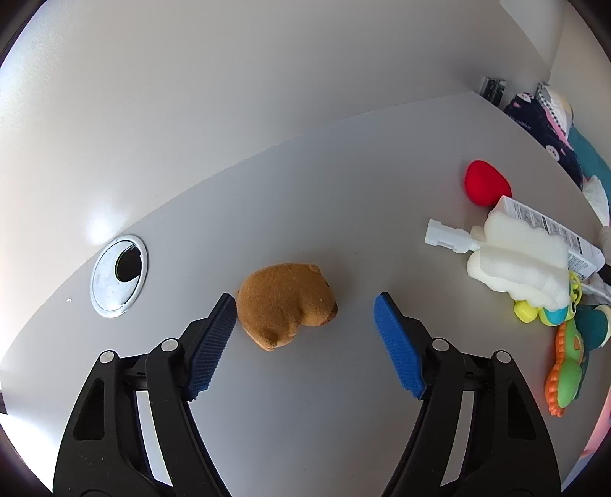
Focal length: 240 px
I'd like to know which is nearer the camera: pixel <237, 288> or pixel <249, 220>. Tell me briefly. That would be pixel <237, 288>.
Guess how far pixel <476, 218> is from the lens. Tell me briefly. Estimated at 149 mm.
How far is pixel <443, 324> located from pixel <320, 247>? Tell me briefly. roughly 87 mm
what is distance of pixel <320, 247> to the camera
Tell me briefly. Its depth is about 139 mm.
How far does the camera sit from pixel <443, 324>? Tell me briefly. 113 mm from the camera.
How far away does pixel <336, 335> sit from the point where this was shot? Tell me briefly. 114 mm, roughly.
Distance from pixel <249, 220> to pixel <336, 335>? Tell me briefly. Best guess: 88 mm.
